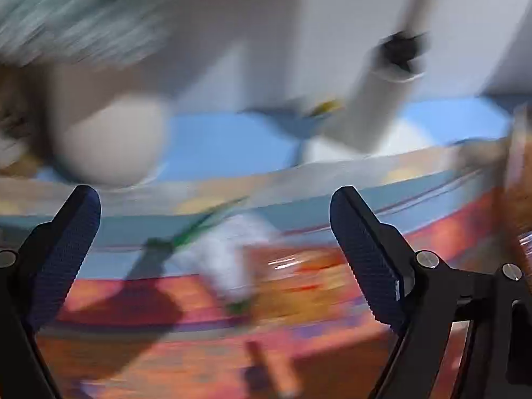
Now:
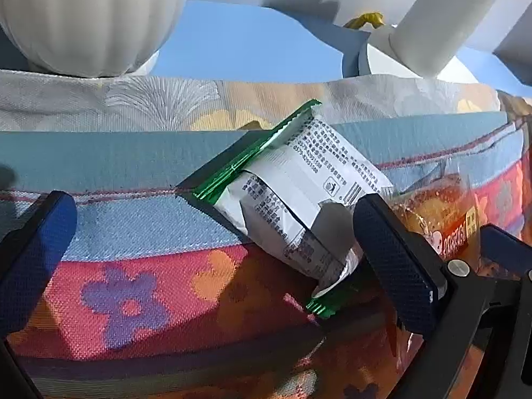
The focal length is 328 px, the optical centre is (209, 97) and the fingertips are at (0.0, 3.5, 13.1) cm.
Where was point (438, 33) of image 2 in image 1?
[363, 126]
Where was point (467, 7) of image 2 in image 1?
[381, 107]
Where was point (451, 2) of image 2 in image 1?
[368, 104]
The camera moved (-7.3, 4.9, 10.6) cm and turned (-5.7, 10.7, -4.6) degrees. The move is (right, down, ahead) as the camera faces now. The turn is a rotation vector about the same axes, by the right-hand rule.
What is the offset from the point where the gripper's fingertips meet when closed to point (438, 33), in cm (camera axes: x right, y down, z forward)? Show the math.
Same point in image 1: (363, 126)
Lens distortion: too large to triangulate
Estimated depth ≈ 18.1 cm
Right of the camera ≈ 15.6 cm
Down from the camera ≈ -4.4 cm
From the fingertips = (right, down, depth) - fingertips = (15.6, -4.4, 18.1) - (0.0, 3.5, 13.1) = (15.6, -7.9, 5.0) cm
Would closing now pinch that exact spot? no
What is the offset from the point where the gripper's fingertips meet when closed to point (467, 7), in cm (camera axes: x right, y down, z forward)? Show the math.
Same point in image 1: (381, 107)
Lens distortion: too large to triangulate
Estimated depth ≈ 15.8 cm
Right of the camera ≈ 16.7 cm
Down from the camera ≈ -5.8 cm
From the fingertips = (right, down, depth) - fingertips = (16.7, -5.8, 15.8) - (0.0, 3.5, 13.1) = (16.7, -9.3, 2.7) cm
Would closing now pinch that exact spot? no
